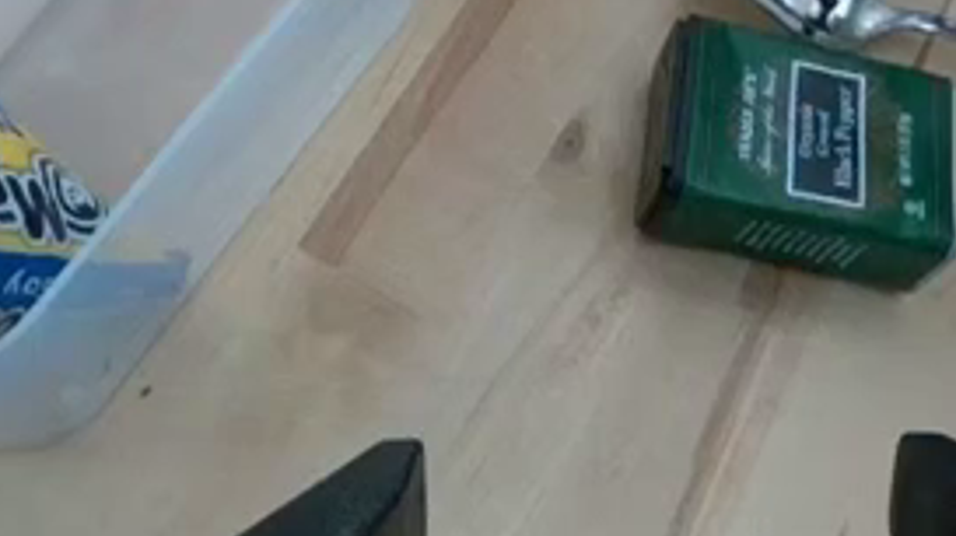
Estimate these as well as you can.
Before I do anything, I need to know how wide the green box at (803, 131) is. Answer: Around 8.4 cm, I'd say.
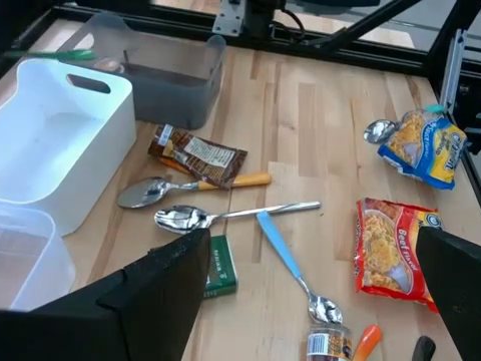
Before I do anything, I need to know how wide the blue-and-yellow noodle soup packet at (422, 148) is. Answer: Around 10.3 cm, I'd say.
